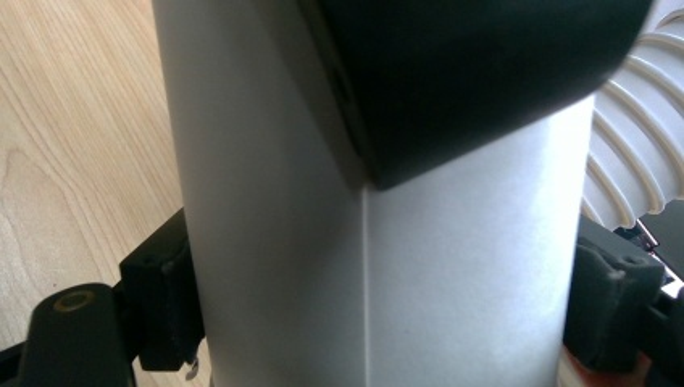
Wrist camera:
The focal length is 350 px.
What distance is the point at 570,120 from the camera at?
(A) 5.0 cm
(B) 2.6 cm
A
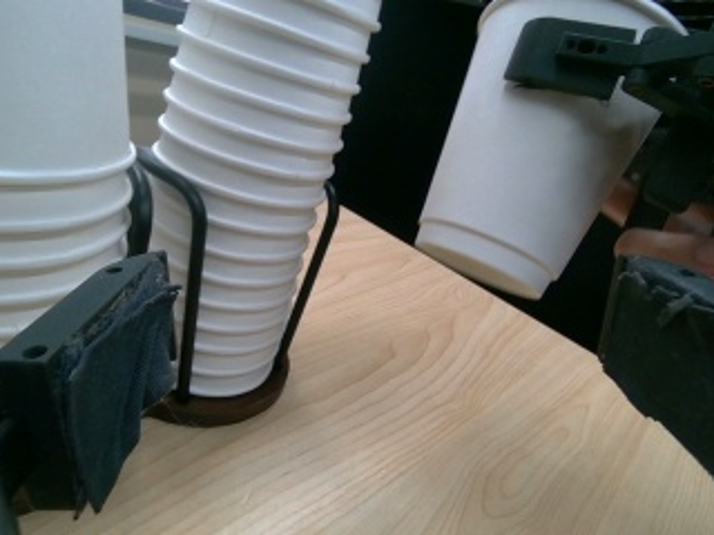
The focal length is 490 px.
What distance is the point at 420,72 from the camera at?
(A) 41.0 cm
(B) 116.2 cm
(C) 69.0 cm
B
